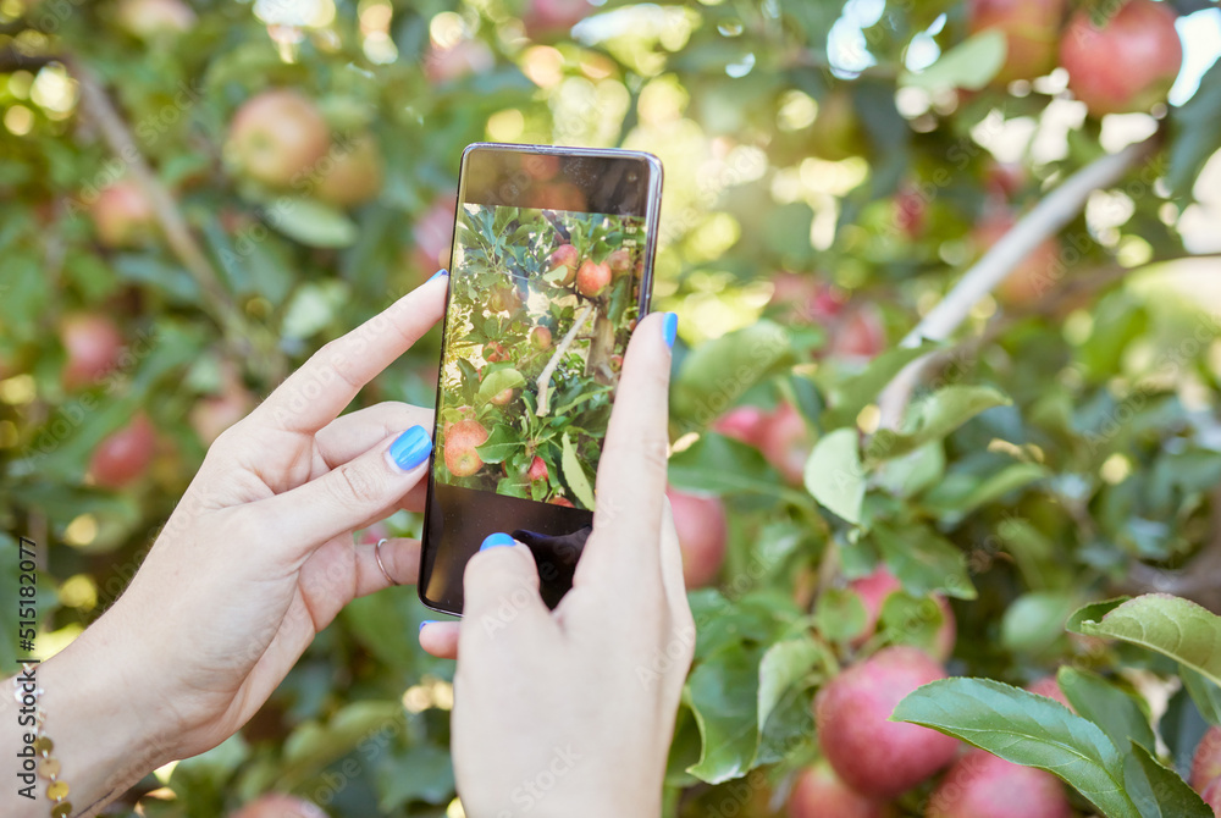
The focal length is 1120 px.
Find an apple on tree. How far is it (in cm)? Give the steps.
Location: (872, 728)
Edges: (877, 653), (884, 799)
Size in the image = √((884 - 877)² + (799 - 653)²) = 146 px
True size ≈ 6.0 cm
Distance = focal length × true size / size in the image = 1120 × 6.0 / 146 = 46.0 cm
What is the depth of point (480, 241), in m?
0.428
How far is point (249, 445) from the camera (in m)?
0.423
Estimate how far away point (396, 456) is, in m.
0.408
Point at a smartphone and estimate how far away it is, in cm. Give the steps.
Location: (535, 352)
Edges: (458, 612), (575, 150)
Size in the image = √((575 - 458)² + (612 - 150)²) = 477 px
True size ≈ 17.8 cm
Distance = focal length × true size / size in the image = 1120 × 17.8 / 477 = 41.8 cm
